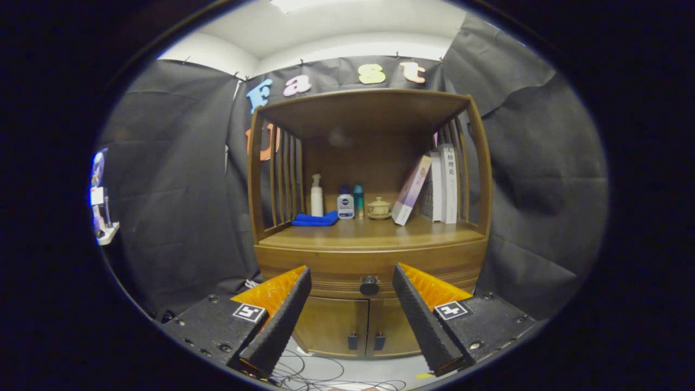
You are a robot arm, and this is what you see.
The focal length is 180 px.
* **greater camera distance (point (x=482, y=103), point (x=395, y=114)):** point (x=482, y=103)
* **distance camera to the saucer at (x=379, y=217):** 70.9 cm
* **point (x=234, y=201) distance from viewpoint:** 115.8 cm
